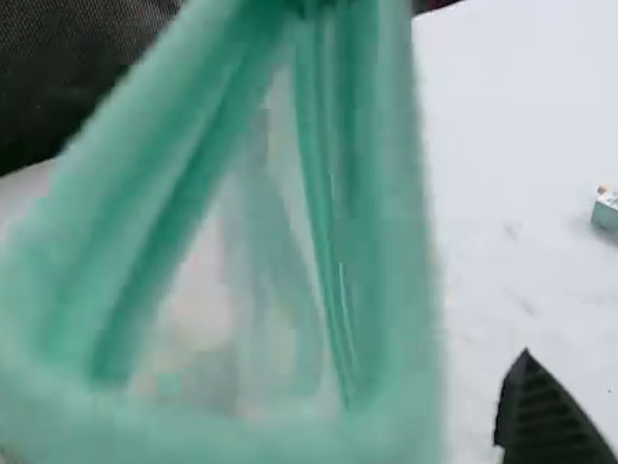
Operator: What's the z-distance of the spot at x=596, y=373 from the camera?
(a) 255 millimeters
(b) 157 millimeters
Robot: a
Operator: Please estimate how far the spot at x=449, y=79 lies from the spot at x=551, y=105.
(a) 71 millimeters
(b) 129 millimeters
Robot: a
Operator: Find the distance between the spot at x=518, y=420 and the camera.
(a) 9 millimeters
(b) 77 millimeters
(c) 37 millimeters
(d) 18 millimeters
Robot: b
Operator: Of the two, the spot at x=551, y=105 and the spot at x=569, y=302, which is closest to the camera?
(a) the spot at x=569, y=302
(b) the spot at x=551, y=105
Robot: a
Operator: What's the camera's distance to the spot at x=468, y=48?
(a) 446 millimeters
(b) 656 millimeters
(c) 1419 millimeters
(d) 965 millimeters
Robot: a
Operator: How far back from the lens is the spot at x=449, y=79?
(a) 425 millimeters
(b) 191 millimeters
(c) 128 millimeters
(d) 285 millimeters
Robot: a
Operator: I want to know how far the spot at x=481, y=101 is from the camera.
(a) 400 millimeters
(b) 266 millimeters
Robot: a
